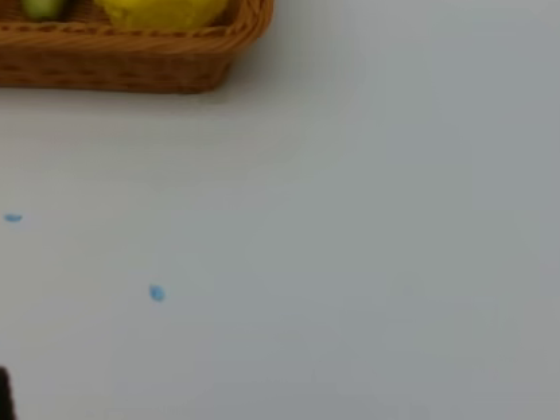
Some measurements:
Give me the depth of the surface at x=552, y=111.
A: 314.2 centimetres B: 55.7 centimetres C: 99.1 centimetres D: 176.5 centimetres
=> B
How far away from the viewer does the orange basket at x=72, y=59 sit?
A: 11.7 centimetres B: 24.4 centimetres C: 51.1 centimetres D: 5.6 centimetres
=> C
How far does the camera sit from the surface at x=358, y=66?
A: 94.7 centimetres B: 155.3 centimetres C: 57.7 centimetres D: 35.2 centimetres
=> C
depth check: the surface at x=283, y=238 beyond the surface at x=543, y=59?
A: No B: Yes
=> A
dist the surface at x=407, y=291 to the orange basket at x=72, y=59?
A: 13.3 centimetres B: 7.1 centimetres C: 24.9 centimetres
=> C
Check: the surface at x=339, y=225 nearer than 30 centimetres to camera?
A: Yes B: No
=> B
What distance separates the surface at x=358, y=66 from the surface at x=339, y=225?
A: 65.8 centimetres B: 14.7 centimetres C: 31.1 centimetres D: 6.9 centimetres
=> B
